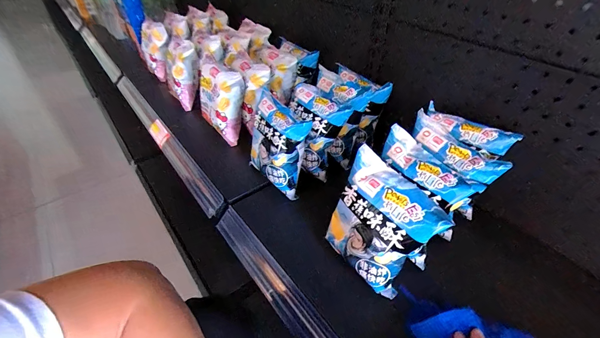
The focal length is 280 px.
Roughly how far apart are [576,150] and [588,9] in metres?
0.17

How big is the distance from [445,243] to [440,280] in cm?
6.9

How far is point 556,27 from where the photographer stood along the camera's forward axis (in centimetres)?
33.1

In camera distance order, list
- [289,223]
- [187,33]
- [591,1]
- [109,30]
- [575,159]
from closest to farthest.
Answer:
[591,1]
[575,159]
[289,223]
[187,33]
[109,30]

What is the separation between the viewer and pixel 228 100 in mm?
585

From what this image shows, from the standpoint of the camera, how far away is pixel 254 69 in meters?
0.60

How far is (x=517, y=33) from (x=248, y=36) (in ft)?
2.05

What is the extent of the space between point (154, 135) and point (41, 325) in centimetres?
54.1

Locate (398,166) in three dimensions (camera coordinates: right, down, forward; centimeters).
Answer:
(13.1, -0.4, 37.9)

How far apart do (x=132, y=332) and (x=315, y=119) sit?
37.3cm

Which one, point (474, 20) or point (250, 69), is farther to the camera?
point (250, 69)

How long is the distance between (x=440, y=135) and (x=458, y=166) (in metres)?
0.05

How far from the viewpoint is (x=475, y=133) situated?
0.42 m

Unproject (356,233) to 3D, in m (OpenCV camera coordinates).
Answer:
(0.073, 0.082, 0.366)

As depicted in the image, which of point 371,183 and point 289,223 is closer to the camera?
point 371,183

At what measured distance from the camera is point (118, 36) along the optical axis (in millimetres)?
1149

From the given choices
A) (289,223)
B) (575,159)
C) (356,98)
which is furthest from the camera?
(289,223)

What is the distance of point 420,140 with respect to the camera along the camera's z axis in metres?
0.41

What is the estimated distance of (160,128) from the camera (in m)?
0.69

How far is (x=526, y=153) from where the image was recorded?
0.41 m

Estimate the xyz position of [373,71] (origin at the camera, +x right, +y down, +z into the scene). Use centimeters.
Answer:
(14.8, -19.6, 57.2)

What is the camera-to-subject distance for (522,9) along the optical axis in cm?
34.6

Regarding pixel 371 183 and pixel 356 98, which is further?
pixel 356 98
